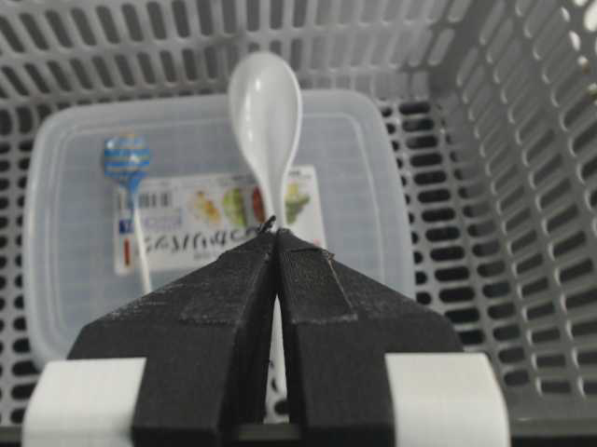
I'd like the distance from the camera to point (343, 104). Roughly 365 mm.
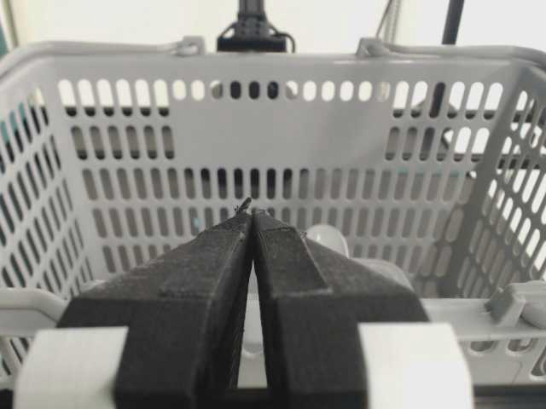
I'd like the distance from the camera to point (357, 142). Roughly 487 mm.
